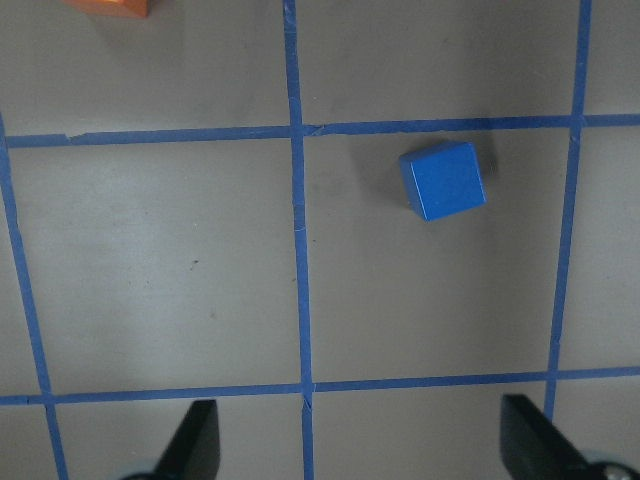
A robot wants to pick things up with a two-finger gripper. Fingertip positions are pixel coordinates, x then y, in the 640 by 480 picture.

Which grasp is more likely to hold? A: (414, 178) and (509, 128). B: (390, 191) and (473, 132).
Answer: B

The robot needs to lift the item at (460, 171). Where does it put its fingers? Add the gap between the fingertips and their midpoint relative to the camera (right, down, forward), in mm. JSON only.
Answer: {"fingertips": [[389, 185], [486, 177]], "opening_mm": 80, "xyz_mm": [95, -48, 381]}

